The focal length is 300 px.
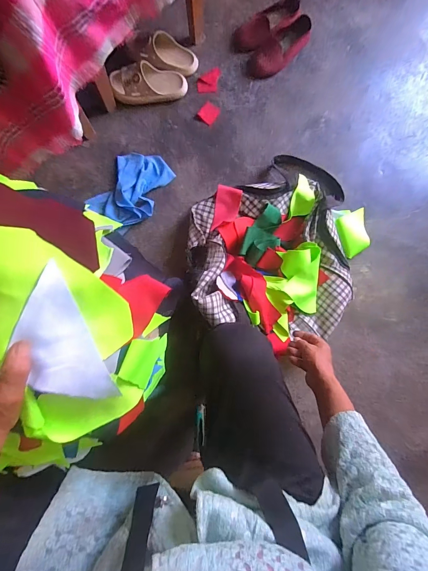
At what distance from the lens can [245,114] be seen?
3.015ft

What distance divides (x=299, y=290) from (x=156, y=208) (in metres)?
0.452

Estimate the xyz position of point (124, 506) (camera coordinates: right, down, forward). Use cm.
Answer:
(-12.8, 31.6, 43.4)

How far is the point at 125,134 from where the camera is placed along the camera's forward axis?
880mm

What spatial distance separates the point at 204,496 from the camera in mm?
329

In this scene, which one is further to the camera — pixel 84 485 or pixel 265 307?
pixel 265 307

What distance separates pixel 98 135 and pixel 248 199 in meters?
0.467

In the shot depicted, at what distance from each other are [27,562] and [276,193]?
832mm

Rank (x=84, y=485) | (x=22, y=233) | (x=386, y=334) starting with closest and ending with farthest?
(x=22, y=233) < (x=84, y=485) < (x=386, y=334)

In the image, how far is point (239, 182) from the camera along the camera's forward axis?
2.925ft

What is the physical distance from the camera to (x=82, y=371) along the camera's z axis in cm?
33.2

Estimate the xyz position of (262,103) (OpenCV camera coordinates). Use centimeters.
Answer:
(15.0, -55.9, 93.0)

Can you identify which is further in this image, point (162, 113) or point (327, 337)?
point (162, 113)

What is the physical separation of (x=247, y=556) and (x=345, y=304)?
655mm

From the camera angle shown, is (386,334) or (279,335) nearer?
(279,335)

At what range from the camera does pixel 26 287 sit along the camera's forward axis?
12.51 inches

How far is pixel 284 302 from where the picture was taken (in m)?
0.762

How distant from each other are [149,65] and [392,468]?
3.442ft

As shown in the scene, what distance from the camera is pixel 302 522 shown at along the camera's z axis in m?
0.342

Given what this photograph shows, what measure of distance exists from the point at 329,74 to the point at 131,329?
3.425ft

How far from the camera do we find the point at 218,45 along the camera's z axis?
0.917 metres

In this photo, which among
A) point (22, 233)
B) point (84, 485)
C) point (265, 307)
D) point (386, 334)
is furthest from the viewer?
point (386, 334)

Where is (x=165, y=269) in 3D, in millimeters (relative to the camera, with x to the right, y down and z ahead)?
(-137, -45, 860)
